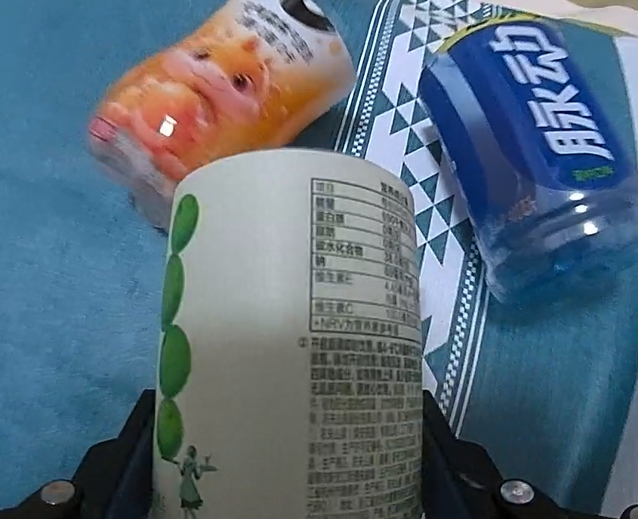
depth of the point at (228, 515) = 7.0 cm.
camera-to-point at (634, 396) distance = 13.6 cm.
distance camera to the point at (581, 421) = 14.9 cm.
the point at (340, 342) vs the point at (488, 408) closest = The point at (340, 342).
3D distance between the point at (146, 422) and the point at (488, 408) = 11.7 cm.
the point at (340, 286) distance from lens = 8.3 cm.
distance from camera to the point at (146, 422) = 9.1 cm.
